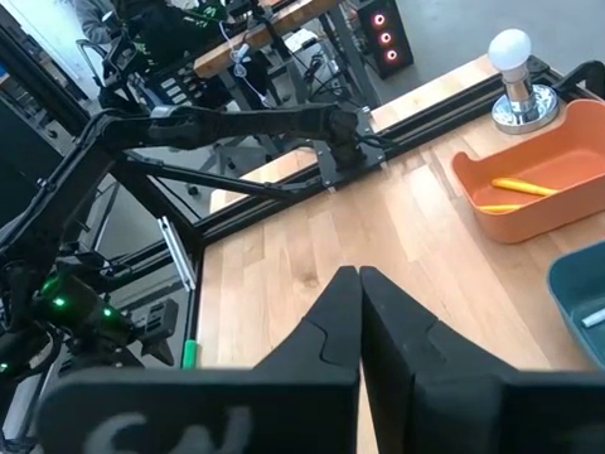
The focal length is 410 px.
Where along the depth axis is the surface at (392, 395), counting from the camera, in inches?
Roughly 2.8 inches from the viewpoint.
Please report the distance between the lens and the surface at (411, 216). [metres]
Its depth is about 0.650 metres.
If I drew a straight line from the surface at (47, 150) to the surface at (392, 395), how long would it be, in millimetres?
That's roughly 3927 millimetres.
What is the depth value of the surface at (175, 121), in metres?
It's roughly 0.524 metres from the lens.
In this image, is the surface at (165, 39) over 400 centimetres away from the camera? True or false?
False.
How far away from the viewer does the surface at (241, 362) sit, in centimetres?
That's 61.4 centimetres.
